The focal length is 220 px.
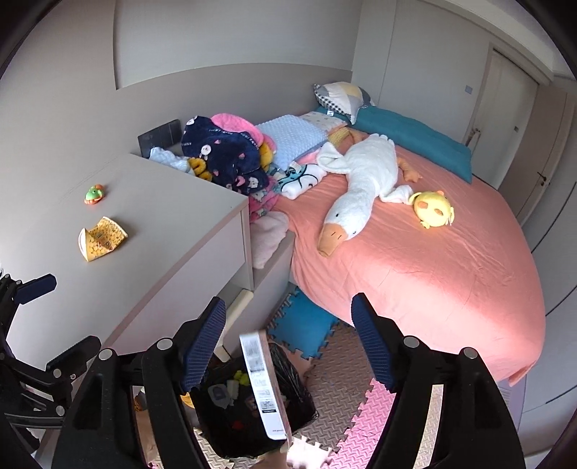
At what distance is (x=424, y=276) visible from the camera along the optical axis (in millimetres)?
664

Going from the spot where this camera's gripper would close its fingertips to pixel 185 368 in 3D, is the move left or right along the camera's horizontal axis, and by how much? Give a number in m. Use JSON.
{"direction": "left", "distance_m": 0.039}

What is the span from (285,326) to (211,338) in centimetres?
95.2

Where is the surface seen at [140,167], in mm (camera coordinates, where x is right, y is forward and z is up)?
(-384, 455, 193)

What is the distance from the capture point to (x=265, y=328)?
38.09 inches

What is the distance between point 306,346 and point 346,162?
84.7 cm

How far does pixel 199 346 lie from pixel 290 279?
0.934m

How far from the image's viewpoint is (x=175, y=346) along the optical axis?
7.2 centimetres

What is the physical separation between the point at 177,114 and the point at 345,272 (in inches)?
32.82

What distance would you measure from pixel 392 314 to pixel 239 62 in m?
1.243

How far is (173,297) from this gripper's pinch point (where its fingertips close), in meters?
0.251

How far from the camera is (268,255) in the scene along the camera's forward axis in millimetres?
697

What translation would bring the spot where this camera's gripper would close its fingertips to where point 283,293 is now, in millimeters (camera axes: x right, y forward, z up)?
(-27, 904, -207)

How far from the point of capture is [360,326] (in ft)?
0.325

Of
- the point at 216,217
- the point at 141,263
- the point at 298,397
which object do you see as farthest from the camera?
the point at 298,397

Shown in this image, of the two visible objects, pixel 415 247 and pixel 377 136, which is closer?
pixel 415 247

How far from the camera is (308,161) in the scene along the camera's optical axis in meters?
0.906

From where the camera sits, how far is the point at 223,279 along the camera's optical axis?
1.429 ft

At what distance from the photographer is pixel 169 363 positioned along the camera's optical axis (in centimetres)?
6.5

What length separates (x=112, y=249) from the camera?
26.6 centimetres

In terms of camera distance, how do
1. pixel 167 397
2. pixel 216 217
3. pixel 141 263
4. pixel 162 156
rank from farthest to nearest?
pixel 162 156 → pixel 216 217 → pixel 141 263 → pixel 167 397

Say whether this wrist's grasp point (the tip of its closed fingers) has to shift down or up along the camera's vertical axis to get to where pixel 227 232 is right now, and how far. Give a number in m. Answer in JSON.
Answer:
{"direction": "up", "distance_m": 0.053}

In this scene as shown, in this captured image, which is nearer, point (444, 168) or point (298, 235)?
point (298, 235)

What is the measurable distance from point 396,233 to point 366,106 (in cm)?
137.5

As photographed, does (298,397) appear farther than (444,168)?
No

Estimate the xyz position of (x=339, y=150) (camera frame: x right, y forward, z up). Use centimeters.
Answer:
(29.4, 118.3, 52.9)

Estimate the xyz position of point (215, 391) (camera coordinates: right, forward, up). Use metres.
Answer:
(-0.286, 0.691, -0.586)
